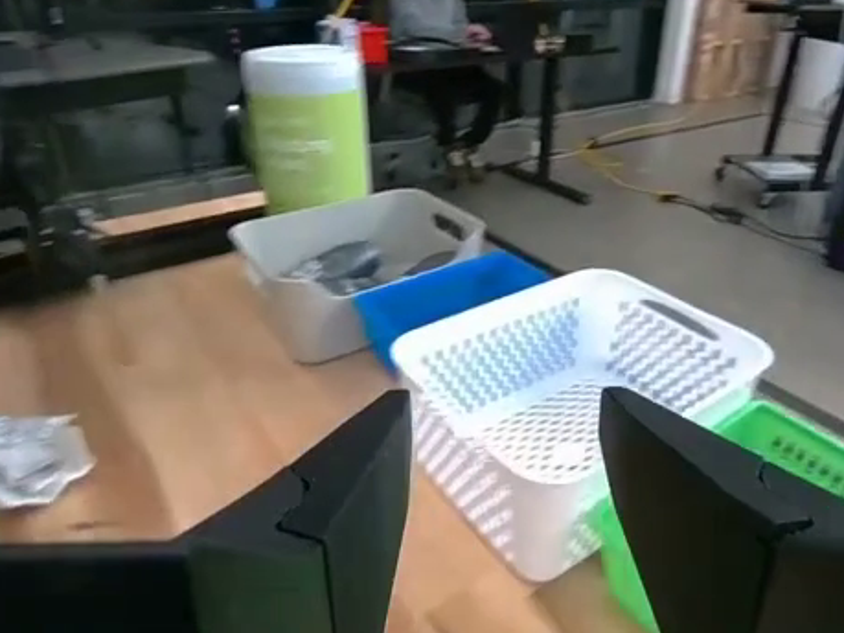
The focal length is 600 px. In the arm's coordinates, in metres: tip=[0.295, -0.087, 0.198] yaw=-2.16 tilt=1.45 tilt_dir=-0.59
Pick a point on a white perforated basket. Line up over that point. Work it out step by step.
White perforated basket: pixel (510, 368)
Going straight down, the gripper lands: below the image
Error right in the image ≈ 0.023 m
Error up in the image ≈ 0.270 m
Image right, in the arm's axes = (cos(yaw), sin(yaw)) = (cos(-2.16), sin(-2.16)) = (-0.556, -0.831)
Image up, in the arm's axes = (-sin(yaw), cos(yaw)) = (0.831, -0.556)
Move = error right * image right + error up * image up = 0.023 * (-0.556, -0.831) + 0.270 * (0.831, -0.556) = (0.212, -0.169) m
Target = tip + move = (0.295, -0.087) + (0.212, -0.169) = (0.507, -0.256) m
Length of the move = sqrt(0.212^2 + (-0.169)^2) = 0.271 m
Lined up before moving (within 0.02 m)? 0.271 >= 0.02, so no
